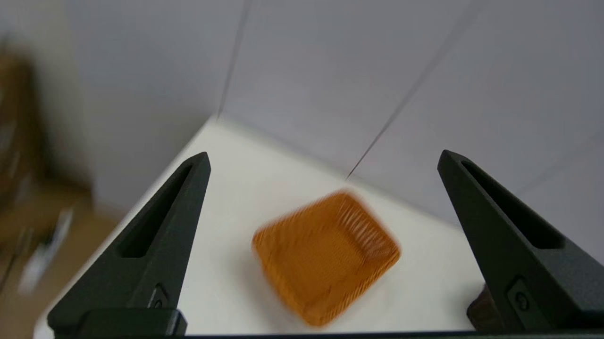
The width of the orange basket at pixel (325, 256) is 20.3 centimetres.
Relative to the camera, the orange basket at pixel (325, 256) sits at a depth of 67.7 centimetres.
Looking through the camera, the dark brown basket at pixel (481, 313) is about 69.5 centimetres away.
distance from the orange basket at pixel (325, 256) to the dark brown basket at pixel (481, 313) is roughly 38.5 centimetres
